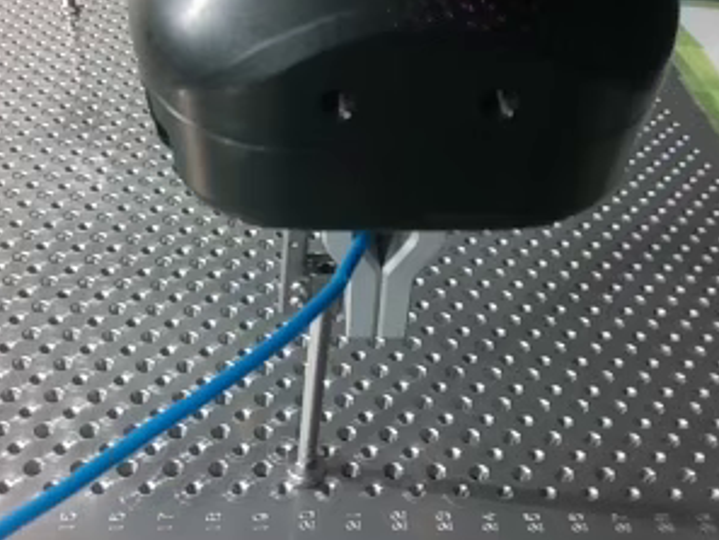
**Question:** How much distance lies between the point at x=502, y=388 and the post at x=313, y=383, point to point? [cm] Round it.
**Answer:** 13

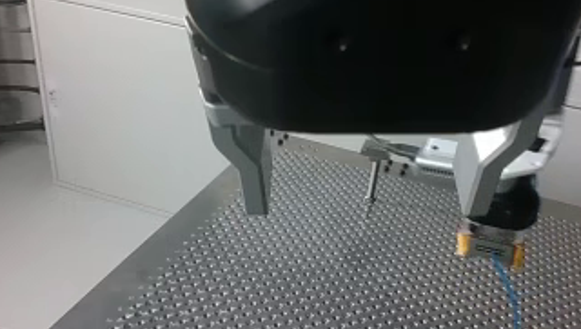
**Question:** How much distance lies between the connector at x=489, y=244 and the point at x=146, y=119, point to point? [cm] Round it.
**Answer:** 145

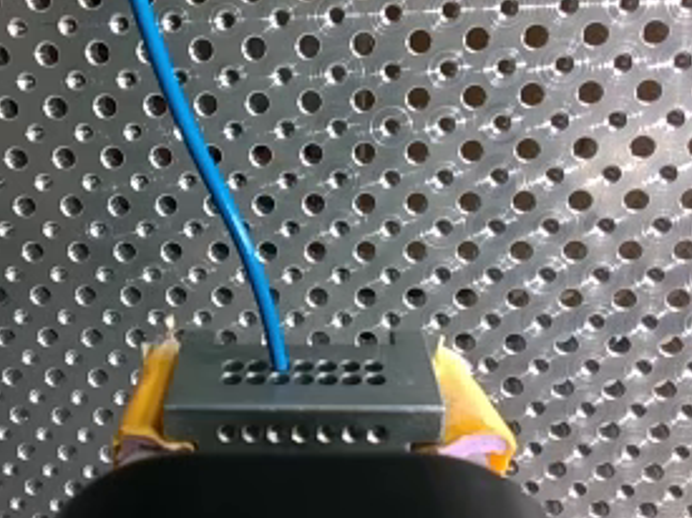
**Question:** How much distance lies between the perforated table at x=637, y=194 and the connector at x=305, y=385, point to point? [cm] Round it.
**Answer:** 22

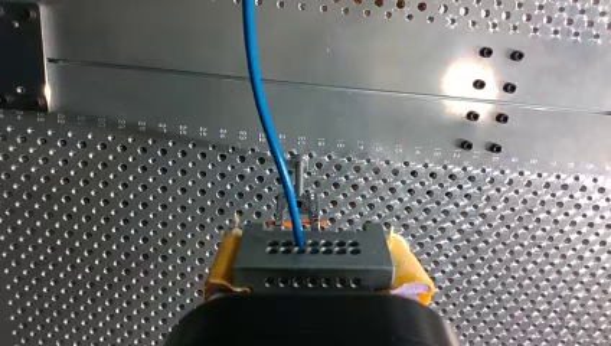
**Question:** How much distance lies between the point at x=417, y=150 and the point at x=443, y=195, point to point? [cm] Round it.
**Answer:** 6

